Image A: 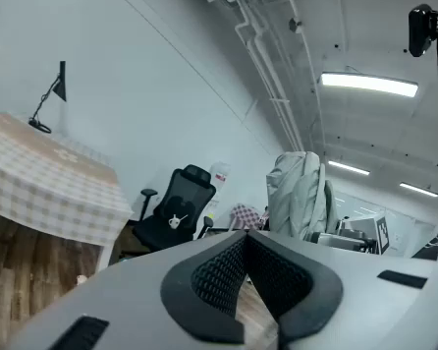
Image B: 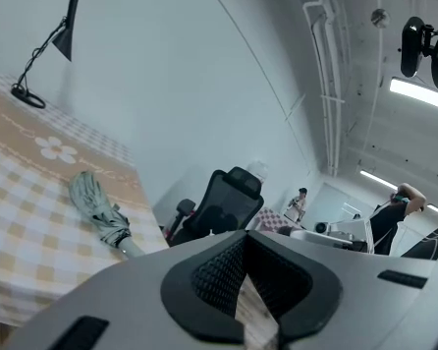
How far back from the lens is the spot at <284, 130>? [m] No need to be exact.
2.0
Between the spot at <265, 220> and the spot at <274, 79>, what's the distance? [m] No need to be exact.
2.3
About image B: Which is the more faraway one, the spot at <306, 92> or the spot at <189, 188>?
spot at <306, 92>
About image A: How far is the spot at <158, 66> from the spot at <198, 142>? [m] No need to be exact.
1.1
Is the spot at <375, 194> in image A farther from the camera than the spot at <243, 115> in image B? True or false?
true
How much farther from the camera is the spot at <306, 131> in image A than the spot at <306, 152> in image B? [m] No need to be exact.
0.6
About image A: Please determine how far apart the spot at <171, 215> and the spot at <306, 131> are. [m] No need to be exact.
3.6
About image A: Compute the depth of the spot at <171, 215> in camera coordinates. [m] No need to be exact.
1.5
